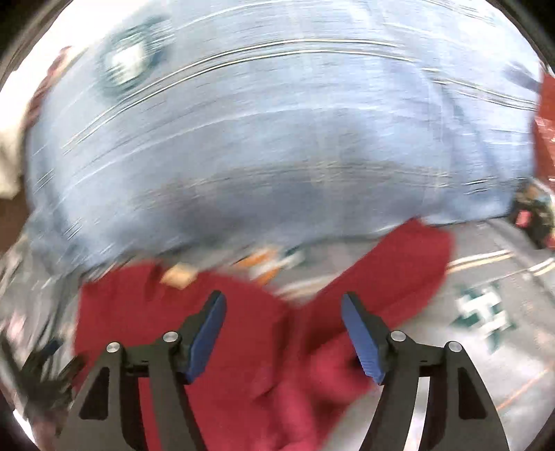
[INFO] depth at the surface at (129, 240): 29.6 centimetres.
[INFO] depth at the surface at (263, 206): 25.8 centimetres.
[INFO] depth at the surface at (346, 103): 18.7 centimetres.
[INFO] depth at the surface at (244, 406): 12.6 centimetres.
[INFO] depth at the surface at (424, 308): 16.8 centimetres.
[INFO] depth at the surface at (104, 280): 25.5 centimetres.
